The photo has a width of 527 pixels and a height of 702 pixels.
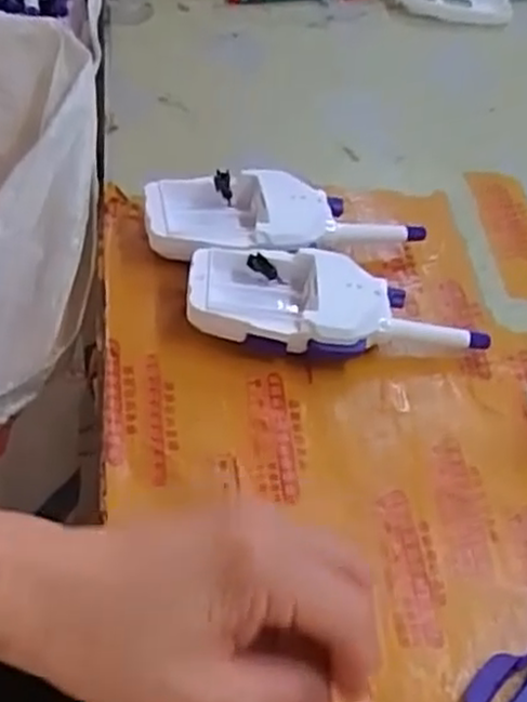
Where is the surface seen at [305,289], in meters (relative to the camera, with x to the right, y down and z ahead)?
(0.024, -0.034, 0.452)

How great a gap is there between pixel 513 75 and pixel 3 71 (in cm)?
44.4

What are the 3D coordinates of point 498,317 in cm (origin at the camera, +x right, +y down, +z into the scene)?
(14.5, -2.1, 48.8)

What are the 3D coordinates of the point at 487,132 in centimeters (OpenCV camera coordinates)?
(20.0, -19.5, 71.3)

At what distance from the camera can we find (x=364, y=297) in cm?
43.6

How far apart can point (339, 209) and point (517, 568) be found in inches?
9.83

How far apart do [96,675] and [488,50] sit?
66.5cm

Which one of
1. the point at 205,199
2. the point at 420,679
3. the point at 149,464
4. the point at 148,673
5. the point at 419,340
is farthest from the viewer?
the point at 205,199

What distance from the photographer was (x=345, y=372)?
44.9cm

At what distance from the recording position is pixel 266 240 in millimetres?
466

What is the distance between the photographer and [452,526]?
15.18 inches

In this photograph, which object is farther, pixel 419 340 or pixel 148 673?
pixel 419 340

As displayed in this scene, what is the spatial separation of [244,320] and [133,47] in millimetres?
356

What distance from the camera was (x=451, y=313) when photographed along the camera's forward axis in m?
0.483

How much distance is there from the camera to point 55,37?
0.514m

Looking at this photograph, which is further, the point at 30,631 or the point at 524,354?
the point at 524,354

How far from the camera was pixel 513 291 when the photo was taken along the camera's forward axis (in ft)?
1.636

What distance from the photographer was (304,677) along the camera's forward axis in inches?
10.61

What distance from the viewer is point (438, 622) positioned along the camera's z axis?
13.81 inches

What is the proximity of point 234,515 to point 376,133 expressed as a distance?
1.639 ft

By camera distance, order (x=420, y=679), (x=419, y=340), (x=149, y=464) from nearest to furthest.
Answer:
(x=420, y=679)
(x=149, y=464)
(x=419, y=340)

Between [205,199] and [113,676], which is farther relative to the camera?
[205,199]

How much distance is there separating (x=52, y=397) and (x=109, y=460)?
0.179 meters
